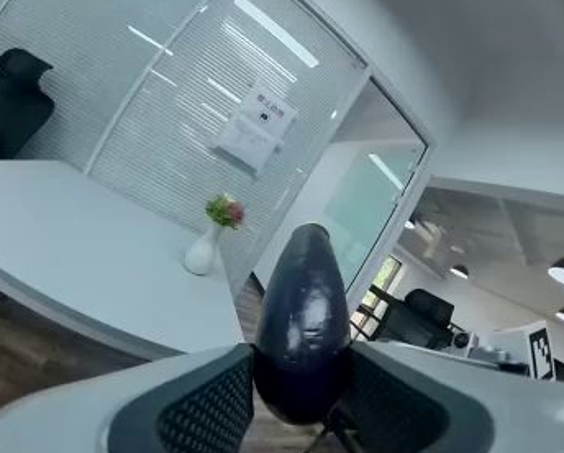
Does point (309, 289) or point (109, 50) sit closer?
point (309, 289)

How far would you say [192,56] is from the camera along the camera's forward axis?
126.0cm

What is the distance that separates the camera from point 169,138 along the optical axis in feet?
4.36

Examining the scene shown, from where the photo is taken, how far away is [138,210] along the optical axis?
1.22 metres

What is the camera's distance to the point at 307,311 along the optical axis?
11.0 cm

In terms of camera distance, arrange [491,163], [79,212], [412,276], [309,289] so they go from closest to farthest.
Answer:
[309,289] < [79,212] < [491,163] < [412,276]

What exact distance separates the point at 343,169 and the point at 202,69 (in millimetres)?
1212

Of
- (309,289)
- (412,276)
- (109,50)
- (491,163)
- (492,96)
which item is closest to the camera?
(309,289)

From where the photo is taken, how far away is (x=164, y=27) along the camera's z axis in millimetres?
1159

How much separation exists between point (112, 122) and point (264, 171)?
938mm

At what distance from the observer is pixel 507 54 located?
5.217 feet

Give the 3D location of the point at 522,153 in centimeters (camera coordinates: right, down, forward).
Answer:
(188.7, -58.7, 139.5)

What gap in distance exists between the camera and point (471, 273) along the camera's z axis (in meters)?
4.91

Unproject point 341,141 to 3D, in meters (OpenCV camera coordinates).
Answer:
(0.449, -0.649, 1.790)

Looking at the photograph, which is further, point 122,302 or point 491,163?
point 491,163

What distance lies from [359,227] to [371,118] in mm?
914

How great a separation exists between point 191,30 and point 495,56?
9.826 feet

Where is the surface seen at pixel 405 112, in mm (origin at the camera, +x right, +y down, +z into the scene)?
(1038, -981, 1833)

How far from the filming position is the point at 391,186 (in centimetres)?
206.0

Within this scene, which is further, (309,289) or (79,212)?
(79,212)

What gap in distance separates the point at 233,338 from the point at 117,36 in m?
1.67

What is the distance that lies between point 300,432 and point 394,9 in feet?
10.89

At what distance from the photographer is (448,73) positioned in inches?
75.61
